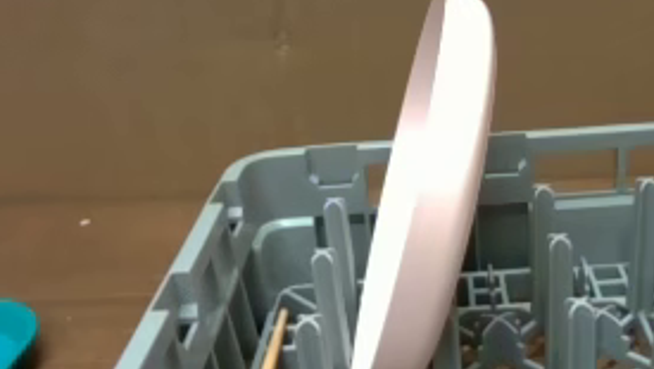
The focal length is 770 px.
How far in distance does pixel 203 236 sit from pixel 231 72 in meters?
0.28

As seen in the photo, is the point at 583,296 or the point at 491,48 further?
the point at 583,296

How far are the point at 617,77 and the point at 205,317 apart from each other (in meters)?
0.38

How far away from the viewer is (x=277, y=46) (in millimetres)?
599

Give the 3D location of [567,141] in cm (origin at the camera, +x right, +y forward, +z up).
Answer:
(13.5, 41.9, 2.4)

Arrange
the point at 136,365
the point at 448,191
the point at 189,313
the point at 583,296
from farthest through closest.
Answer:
the point at 583,296 → the point at 189,313 → the point at 136,365 → the point at 448,191

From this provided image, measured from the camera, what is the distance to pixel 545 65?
0.57 meters

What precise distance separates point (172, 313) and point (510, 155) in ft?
0.69

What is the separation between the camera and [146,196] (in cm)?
67.4

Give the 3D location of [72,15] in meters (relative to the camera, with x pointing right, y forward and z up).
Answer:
(-0.186, 0.615, 0.126)

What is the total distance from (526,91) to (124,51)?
1.016ft

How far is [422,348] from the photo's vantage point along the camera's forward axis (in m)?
0.26

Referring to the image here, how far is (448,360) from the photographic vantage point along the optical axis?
0.973 feet

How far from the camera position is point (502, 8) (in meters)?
0.56

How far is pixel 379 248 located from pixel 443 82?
0.16 meters

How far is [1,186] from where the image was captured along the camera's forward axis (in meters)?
0.69

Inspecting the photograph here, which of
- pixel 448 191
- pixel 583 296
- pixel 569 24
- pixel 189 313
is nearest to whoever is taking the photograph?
pixel 448 191

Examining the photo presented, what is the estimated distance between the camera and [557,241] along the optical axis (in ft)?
1.11

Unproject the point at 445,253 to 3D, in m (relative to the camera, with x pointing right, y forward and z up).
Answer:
(0.039, 0.243, -0.022)

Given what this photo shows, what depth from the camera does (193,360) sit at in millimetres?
328

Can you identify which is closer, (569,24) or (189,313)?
(189,313)

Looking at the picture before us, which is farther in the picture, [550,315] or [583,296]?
[583,296]

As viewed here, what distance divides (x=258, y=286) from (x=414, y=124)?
13.3 cm
